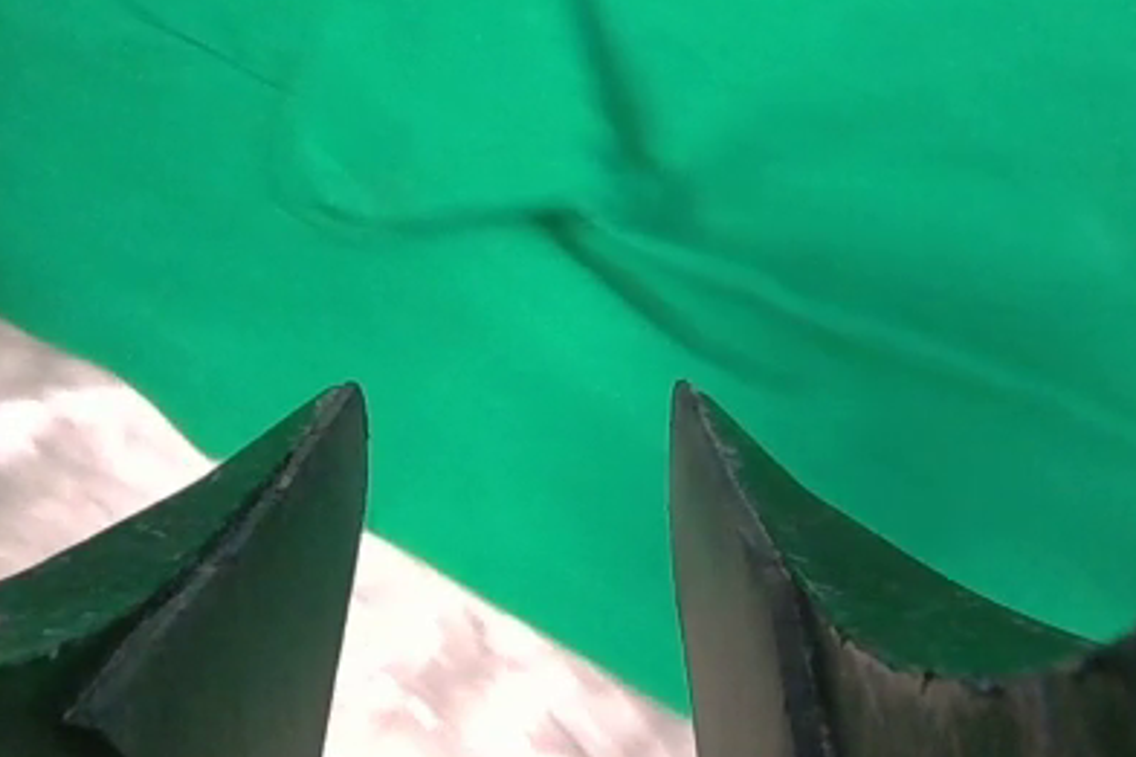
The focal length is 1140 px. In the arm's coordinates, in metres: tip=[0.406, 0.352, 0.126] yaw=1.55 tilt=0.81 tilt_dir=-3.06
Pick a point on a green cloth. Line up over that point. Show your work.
Green cloth: pixel (882, 10)
Spot straight below the gripper: (586, 323)
Error right in the image: about 0.064 m
Error up in the image: about 0.068 m
Image right, in the arm's axes = (cos(yaw), sin(yaw)) = (cos(1.55), sin(1.55)) = (0.021, 1.000)
Image up, in the arm's axes = (-sin(yaw), cos(yaw)) = (-1.000, 0.021)
Move = error right * image right + error up * image up = 0.064 * (0.021, 1.000) + 0.068 * (-1.000, 0.021) = (-0.067, 0.065) m
Goal = tip + move = (0.406, 0.352) + (-0.067, 0.065) = (0.339, 0.417) m
Distance to move = sqrt((-0.067)^2 + 0.065^2) = 0.093 m
Lined up already (within 0.02 m)? 0.093 >= 0.02, so no
